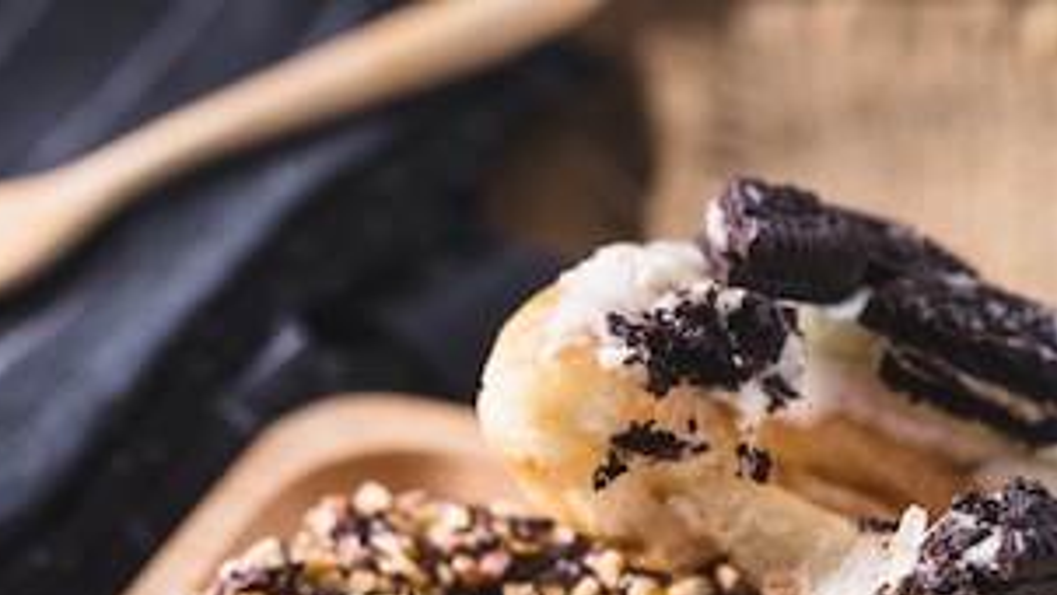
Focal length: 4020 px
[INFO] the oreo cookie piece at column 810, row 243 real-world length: 3 centimetres.
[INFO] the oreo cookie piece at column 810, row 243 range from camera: 46 centimetres.
